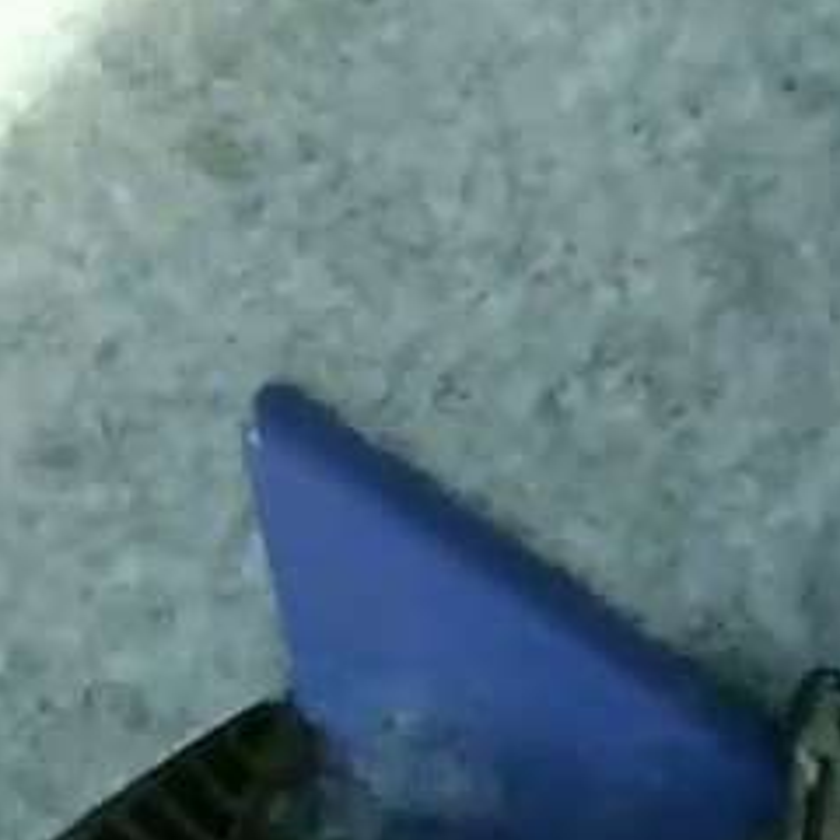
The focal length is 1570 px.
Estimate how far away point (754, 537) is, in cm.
11.4
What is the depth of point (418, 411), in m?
0.110
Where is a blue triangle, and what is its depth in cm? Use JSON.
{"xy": [491, 782], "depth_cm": 11.6}
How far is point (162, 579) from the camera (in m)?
0.115
